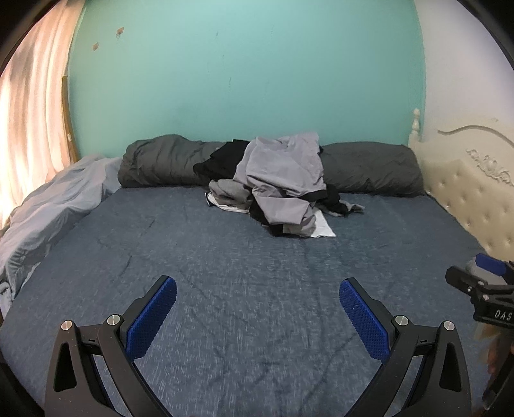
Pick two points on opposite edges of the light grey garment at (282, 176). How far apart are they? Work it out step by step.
True size ≈ 37.3 cm
Edges: (238, 164), (325, 189)
Size in pixels = √((325 - 238)² + (189 - 164)²) = 91 px
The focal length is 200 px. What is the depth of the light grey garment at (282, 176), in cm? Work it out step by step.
Distance = focal length · true size / size in pixels = 200 · 37.3 / 91 = 82.0 cm
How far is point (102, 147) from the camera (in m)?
0.969
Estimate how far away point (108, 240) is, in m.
0.621
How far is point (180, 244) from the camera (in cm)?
63.0
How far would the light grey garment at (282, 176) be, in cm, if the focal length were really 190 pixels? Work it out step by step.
Distance = focal length · true size / size in pixels = 190 · 37.3 / 91 = 77.9 cm
